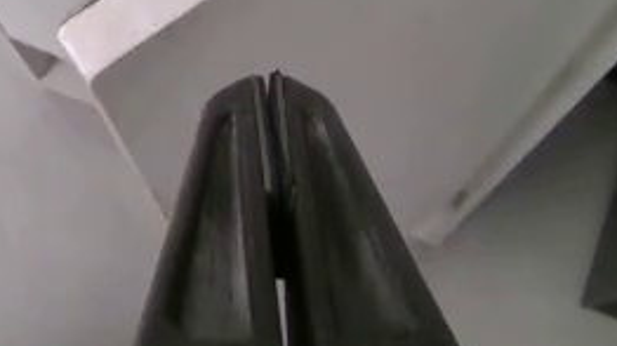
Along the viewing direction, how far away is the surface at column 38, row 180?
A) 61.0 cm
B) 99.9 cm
B
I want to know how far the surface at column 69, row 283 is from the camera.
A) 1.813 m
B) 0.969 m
B
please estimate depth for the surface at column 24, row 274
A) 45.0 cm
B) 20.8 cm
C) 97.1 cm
C
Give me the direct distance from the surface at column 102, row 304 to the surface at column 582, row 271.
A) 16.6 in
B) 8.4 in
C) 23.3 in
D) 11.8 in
C
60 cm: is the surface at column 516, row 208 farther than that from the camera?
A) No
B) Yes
B
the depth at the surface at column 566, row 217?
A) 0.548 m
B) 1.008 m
B
